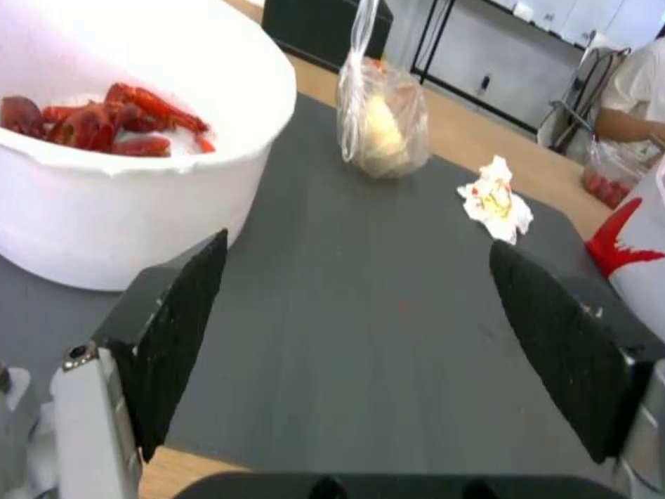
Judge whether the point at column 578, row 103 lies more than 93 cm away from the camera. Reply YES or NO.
YES
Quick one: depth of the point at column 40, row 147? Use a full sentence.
The distance between the lens and the point at column 40, row 147 is 13.6 cm.
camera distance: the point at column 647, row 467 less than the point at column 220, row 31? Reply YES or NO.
YES
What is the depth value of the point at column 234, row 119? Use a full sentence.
The point at column 234, row 119 is at a depth of 30.7 cm.
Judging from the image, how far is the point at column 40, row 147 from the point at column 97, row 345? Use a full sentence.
Measured in 3D, the distance from the point at column 40, row 147 to the point at column 97, row 345 is 10.1 cm.
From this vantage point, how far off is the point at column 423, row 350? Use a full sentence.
The picture puts the point at column 423, row 350 at a depth of 27.4 cm.
